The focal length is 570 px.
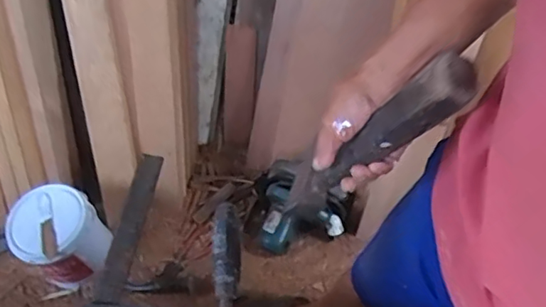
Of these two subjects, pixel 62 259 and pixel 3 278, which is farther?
pixel 3 278

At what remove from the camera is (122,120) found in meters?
1.40

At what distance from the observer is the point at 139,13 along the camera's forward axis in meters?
1.38

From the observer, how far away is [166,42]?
146.4 centimetres

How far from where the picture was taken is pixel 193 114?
1599 millimetres

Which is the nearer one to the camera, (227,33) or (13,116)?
(13,116)

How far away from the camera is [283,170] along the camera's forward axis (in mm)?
1338

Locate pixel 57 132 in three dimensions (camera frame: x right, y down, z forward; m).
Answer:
(-0.551, -0.054, 1.461)

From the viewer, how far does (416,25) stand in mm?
537

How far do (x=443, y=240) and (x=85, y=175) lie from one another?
47.76 inches

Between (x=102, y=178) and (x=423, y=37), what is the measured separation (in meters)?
1.01

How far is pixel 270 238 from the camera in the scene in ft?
4.50

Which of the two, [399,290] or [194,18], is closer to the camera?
[399,290]

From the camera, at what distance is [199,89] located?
1594 millimetres

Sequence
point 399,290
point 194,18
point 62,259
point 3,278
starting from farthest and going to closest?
point 194,18 > point 3,278 > point 62,259 > point 399,290

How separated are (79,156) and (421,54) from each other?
1223mm

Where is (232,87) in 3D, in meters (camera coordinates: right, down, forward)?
(-0.118, -0.193, 1.682)

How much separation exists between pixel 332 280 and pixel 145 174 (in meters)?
0.75

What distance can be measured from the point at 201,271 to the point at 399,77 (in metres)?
0.93

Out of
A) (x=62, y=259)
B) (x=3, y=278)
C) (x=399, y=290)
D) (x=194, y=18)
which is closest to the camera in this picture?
(x=399, y=290)

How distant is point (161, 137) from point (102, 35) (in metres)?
0.32

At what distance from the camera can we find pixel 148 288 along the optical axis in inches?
51.78

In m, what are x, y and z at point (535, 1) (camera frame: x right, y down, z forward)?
(0.142, -0.082, 0.309)
